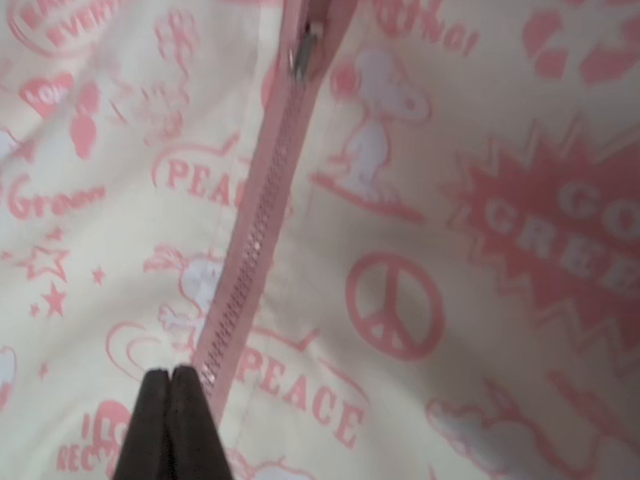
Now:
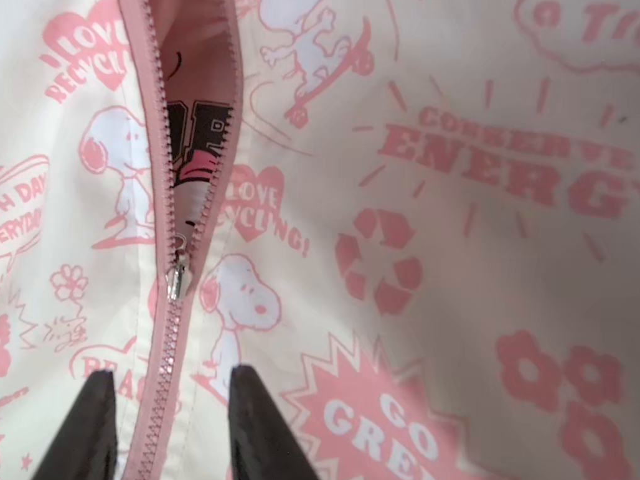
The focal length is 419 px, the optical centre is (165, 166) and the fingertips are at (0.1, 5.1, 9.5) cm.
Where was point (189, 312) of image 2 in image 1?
[312, 101]
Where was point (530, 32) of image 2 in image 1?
out of view
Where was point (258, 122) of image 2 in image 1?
out of view
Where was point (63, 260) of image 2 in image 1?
[173, 3]
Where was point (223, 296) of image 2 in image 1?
[365, 82]
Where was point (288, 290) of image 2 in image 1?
[439, 92]
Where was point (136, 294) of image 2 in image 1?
[249, 75]
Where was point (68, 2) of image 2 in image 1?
out of view
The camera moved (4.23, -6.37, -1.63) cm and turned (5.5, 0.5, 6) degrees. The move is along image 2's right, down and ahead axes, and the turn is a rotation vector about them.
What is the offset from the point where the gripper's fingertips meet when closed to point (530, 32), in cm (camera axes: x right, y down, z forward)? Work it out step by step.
In image 1: out of view, so can't triangulate
Depth by eye ≈ 10.6 cm
Right of the camera ≈ 9.3 cm
Down from the camera ≈ -3.2 cm
From the fingertips = (right, down, depth) - fingertips = (9.3, -3.2, 10.6) - (0.1, 5.1, 9.5) = (9.2, -8.3, 1.1) cm
Between the fingers? no
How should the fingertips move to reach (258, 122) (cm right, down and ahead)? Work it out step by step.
In image 1: out of view, so can't triangulate
Depth by eye ≈ 16.3 cm
Right of the camera = (x - centre x) × depth / focal length = (258 - 165) × 16.3 / 419 = 3.6 cm
Down from the camera = (y - centre y) × depth / focal length = (122 - 166) × 16.3 / 419 = -1.7 cm
From the fingertips = (right, down, depth) - fingertips = (3.6, -1.7, 16.3) - (0.1, 5.1, 9.5) = (3.5, -6.8, 6.8) cm
Between the fingers? no
